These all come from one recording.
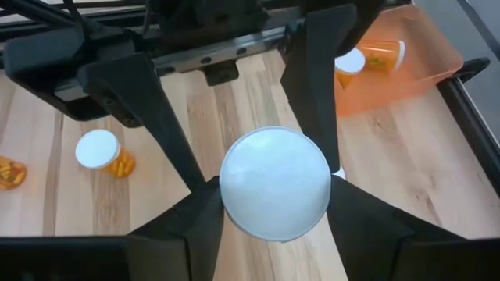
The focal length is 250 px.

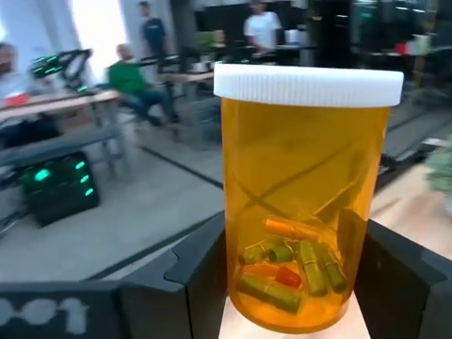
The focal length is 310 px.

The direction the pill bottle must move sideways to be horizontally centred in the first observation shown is right.
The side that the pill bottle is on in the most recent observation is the right.
